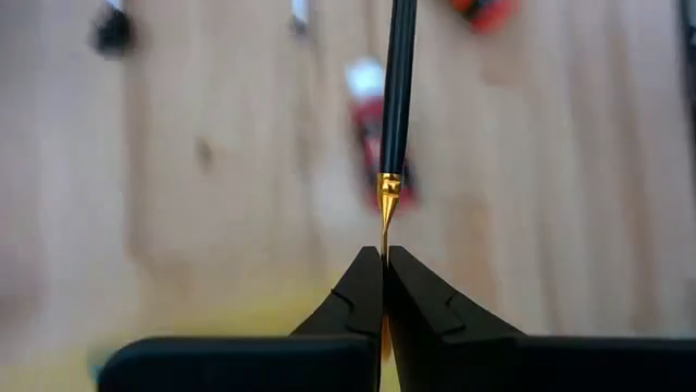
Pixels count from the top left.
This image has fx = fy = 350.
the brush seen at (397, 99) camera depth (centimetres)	9.8
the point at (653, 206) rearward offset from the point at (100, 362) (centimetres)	11.3
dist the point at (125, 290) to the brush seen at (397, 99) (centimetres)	21.2
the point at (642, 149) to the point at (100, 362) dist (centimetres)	46.1
